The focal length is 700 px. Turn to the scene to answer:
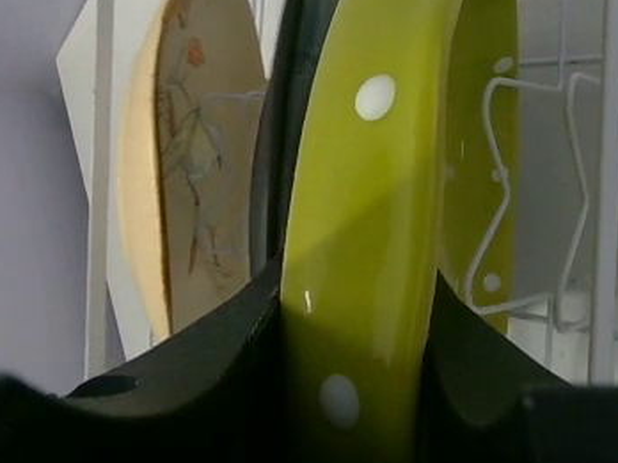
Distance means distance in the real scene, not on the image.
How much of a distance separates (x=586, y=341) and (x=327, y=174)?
232 mm

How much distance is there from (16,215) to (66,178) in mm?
73

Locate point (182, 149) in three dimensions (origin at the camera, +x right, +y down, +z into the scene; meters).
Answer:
(-0.048, -0.032, 0.270)

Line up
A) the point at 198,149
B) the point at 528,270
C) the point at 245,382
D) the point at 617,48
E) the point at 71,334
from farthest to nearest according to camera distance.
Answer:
1. the point at 71,334
2. the point at 528,270
3. the point at 198,149
4. the point at 617,48
5. the point at 245,382

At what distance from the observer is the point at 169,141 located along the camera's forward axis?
0.27 meters

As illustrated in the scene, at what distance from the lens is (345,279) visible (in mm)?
96

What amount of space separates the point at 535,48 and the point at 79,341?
1.780 feet

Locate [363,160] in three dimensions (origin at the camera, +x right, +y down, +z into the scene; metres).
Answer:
(0.008, -0.011, 0.102)

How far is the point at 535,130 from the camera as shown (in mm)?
308

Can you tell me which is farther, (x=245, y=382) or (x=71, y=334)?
(x=71, y=334)

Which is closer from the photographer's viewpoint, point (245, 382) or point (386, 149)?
point (245, 382)

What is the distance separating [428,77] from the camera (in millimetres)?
103

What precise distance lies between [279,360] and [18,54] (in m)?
0.72

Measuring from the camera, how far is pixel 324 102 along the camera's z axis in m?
0.11

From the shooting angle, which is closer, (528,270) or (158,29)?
(158,29)

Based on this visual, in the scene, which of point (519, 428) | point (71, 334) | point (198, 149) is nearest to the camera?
point (519, 428)

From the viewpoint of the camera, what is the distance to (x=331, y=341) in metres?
0.10

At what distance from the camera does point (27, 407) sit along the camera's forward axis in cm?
3.8

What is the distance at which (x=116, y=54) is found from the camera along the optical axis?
2.153 feet

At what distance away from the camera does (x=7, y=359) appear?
661mm

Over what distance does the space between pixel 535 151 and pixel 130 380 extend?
0.27m

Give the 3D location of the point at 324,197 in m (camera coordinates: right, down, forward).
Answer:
(0.002, -0.005, 0.103)

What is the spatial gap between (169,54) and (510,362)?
221 mm
